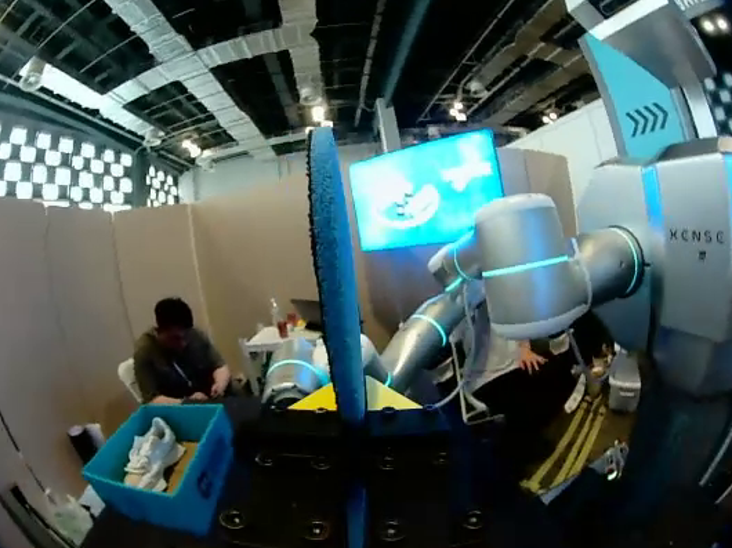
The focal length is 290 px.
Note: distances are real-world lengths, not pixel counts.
- Euclidean pixel (249, 322)–pixel (374, 276): 3.8ft
- which nearer pixel (390, 118) vs pixel (249, 322): pixel (249, 322)
- viewer distance to pixel (355, 126): 22.2ft
